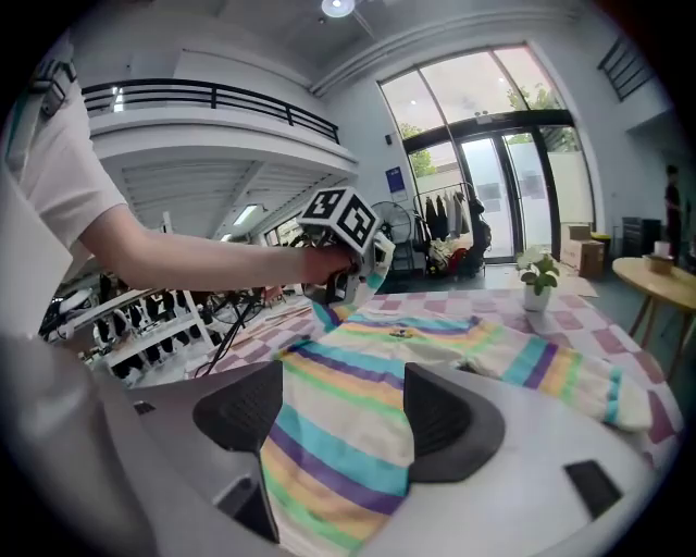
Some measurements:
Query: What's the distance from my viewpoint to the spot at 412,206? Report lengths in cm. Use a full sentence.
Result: In this image, the depth of the spot at 412,206 is roughly 276.4 cm.
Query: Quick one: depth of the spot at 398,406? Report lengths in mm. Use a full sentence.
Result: The distance between the lens and the spot at 398,406 is 196 mm.
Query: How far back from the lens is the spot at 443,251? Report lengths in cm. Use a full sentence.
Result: The spot at 443,251 appears at a camera distance of 266.8 cm.
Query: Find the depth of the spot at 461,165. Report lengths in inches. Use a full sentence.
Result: The spot at 461,165 sits 86.3 in from the camera.
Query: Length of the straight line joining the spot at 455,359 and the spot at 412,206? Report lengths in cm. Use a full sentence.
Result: Measured point to point, the spot at 455,359 and the spot at 412,206 are 317.9 cm apart.
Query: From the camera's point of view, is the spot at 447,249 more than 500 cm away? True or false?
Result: false
